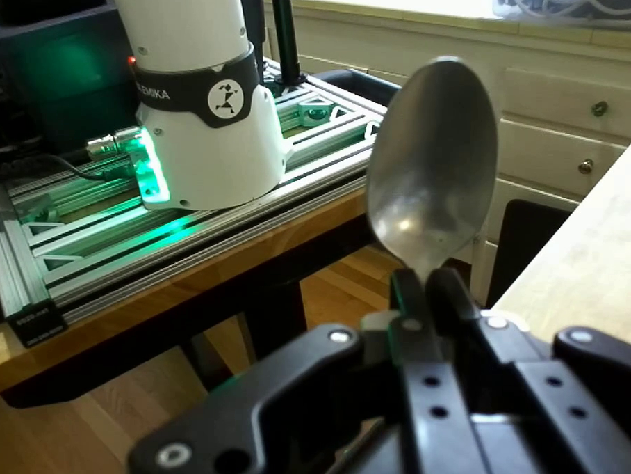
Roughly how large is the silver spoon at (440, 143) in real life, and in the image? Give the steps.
Physical span: about 6.6 cm
Edges: (405, 263), (464, 65)
Apparent span = sqrt((464 - 405)^2 + (263 - 65)^2) = 207 px
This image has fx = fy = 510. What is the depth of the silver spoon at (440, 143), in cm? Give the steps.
Distance from the camera = focal length * physical span / apparent span = 510 * 6.6 / 207 = 16.3 cm
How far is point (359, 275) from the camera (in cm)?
184.4
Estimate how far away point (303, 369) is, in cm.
10.7
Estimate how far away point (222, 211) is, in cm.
53.9
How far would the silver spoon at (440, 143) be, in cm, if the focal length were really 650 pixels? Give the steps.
Distance from the camera = focal length * physical span / apparent span = 650 * 6.6 / 207 = 20.7 cm
